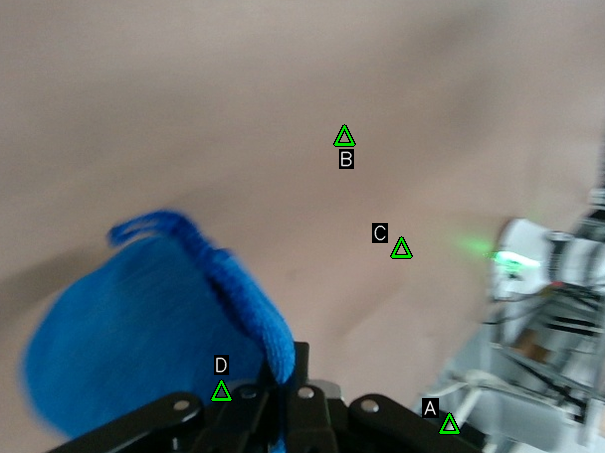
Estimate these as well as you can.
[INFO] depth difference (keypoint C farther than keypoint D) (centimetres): 58.4
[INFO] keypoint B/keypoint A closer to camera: keypoint B
